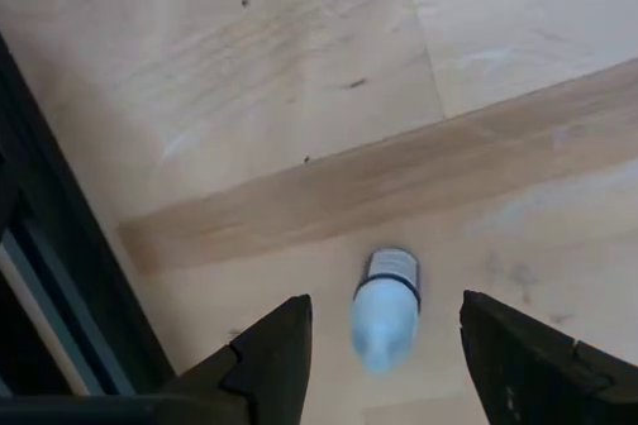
Prompt: What's the actual width across the small bottle @ [387, 296]? In metres, please.
Response: 0.018 m

